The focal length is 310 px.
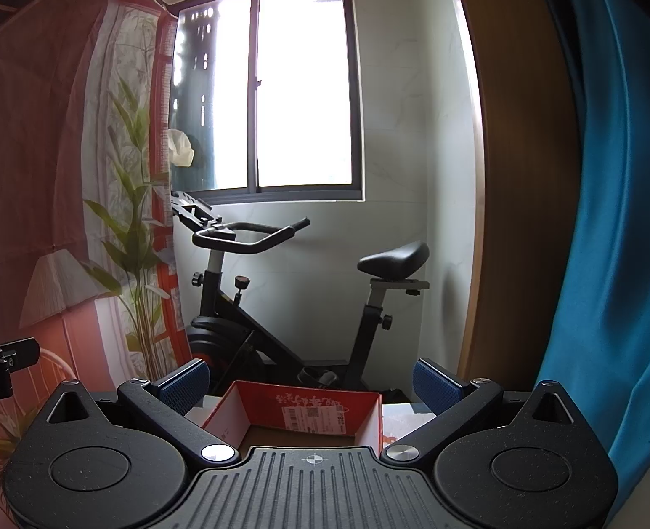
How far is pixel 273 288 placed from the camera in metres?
1.382

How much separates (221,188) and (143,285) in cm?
82.8

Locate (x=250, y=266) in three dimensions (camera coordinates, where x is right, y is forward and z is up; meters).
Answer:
(-0.328, 1.372, -0.009)

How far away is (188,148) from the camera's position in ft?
4.382

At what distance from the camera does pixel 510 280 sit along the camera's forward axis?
26.96 inches

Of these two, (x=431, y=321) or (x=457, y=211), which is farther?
(x=431, y=321)

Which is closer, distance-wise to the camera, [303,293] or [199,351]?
[199,351]

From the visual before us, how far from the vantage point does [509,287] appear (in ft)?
2.260

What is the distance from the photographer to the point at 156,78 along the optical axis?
74.6 centimetres

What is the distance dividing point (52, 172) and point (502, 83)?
101.8 cm

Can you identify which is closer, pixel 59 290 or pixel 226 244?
pixel 59 290

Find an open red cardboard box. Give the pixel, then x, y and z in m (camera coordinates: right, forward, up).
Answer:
(295, 414), at (-0.059, 0.607, -0.313)

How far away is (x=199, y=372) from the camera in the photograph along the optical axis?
115 mm

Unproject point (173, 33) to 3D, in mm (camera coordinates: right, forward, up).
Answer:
(-510, 783, 826)

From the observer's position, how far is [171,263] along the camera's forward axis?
36.43 inches

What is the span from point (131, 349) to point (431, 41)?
1.466m

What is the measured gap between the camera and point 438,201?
43.67 inches

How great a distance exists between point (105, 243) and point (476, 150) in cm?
92.2
